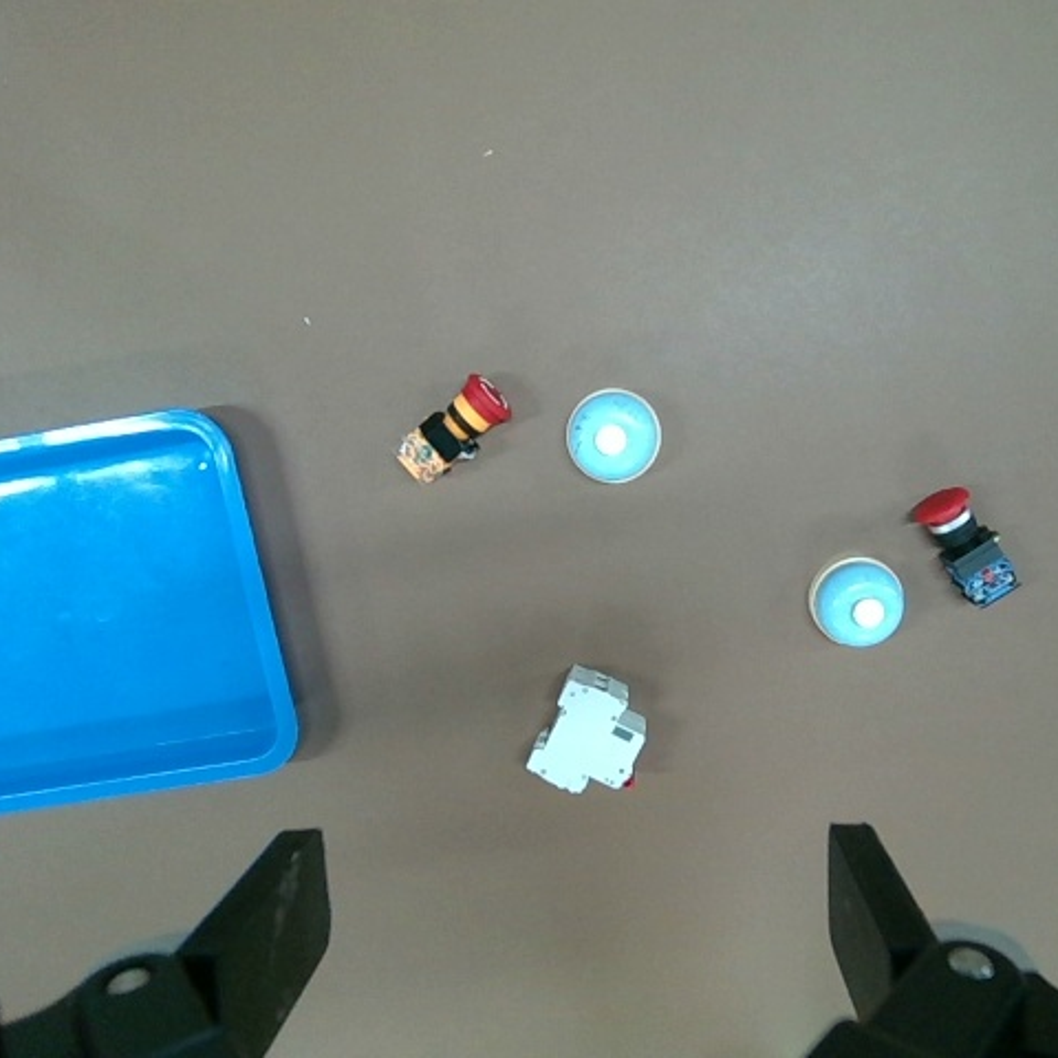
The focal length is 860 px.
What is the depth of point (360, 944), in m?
0.66
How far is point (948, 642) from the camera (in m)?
0.61
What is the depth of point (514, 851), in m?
0.65
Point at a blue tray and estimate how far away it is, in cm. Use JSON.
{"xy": [256, 640], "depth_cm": 58.8}
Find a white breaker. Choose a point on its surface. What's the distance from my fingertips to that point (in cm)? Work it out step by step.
Where the fingertips would meet: pixel (576, 843), depth ≈ 16.4 cm
White breaker: pixel (589, 735), depth ≈ 59.2 cm
Forward = object depth − fingertip depth = 59.2 − 16.4 = 42.8 cm
Right of the fingertips ≈ -1.9 cm
Down from the fingertips ≈ 8.1 cm
Straight-line distance = √(forward² + right² + down²) = √(42.8² + (-1.9)² + 8.1²) = 43.6 cm
